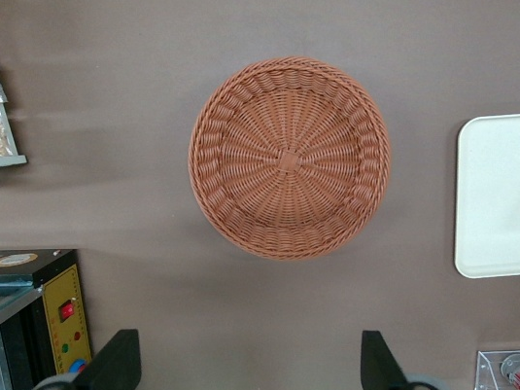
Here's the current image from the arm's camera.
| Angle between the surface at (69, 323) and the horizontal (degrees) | 89 degrees |
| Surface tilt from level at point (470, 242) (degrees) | 0 degrees |
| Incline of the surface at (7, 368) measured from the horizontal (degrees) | 11 degrees |
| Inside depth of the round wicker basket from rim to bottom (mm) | 48 millimetres |
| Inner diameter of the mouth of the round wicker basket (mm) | 275 millimetres |
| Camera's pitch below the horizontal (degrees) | 80 degrees |
